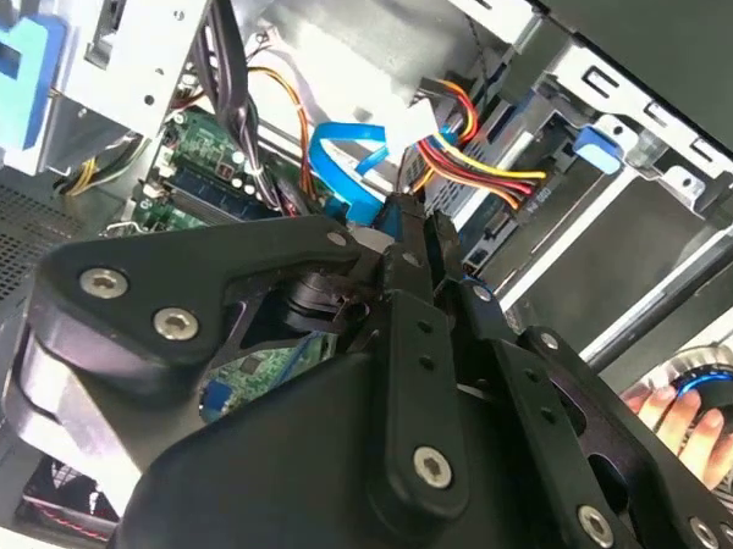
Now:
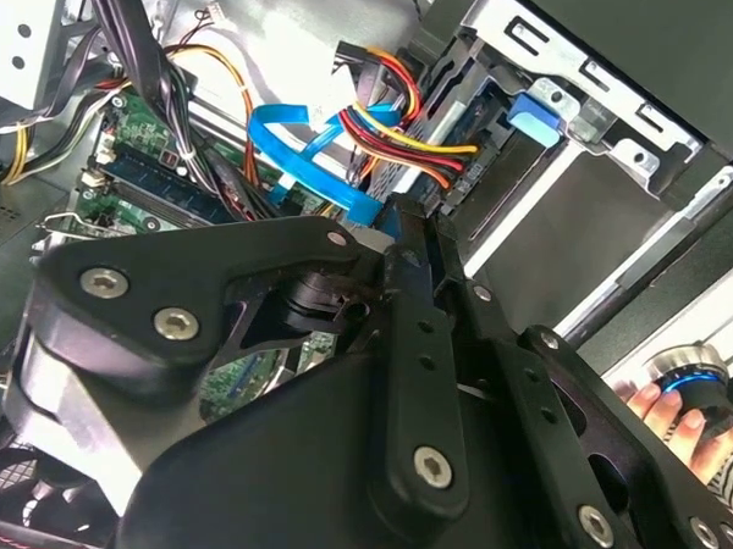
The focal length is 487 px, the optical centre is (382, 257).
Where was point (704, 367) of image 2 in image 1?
[720, 367]
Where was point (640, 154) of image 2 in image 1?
[688, 179]
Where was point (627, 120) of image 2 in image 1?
[680, 151]
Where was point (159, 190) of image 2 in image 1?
[216, 201]
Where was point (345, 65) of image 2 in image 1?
[425, 98]
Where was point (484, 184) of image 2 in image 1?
[547, 205]
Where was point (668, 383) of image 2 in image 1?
[685, 383]
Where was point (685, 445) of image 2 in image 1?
[704, 443]
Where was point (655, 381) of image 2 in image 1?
[672, 381]
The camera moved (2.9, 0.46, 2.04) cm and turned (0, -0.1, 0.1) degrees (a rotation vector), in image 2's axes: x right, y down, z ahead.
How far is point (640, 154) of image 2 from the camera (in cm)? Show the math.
In image 1: (688, 179)
Lens distortion: small
Corrected for the turn = (688, 179) rotated by (0, 0.1, -0.1) degrees = (689, 178)
Shift in x = 689 - 640 = 49 px
Pixels from centre = 689 - 382 = 307 px
Depth = (focal length * move right - pixels from centre * move ahead) / shift = (487 * 2.9 - 307 * 2.04) / 49 = (1412.3 - 626.28) / 49 = 786.02 / 49 = 16.0 cm
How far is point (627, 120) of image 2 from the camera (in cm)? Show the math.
In image 1: (680, 151)
Lens distortion: small
Corrected for the turn = (680, 151) rotated by (0, 0.1, -0.1) degrees = (681, 150)
Shift in x = 681 - 627 = 54 px
Pixels from centre = 681 - 382 = 299 px
Depth = (focal length * move right - pixels from centre * move ahead) / shift = (487 * 2.9 - 299 * 2.04) / 54 = (1412.3 - 609.96) / 54 = 802.34 / 54 = 14.9 cm
